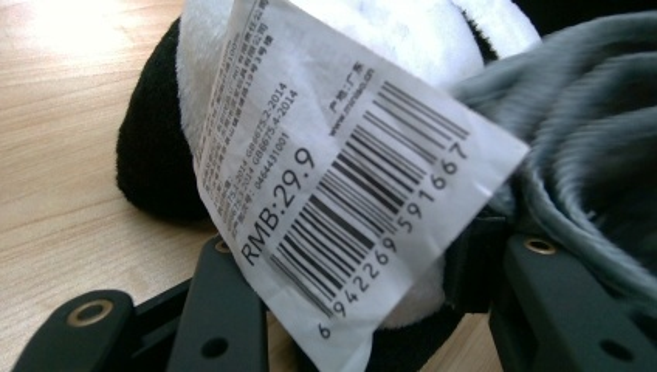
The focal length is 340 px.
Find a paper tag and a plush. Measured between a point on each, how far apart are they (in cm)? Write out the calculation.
Paper tag: at (352, 166), depth ≈ 6.0 cm
Plush: at (439, 36), depth ≈ 7.8 cm
Offset in the image plane ≈ 3.8 cm
Depth offset = 7.8 - 6.0 = 1.8 cm
Total distance = √(offset in the image plane² + depth offset²) = √(3.8² + 1.8²) = 4.2 cm
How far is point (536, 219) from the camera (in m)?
0.076
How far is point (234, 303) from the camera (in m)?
0.063
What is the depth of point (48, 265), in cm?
12.9
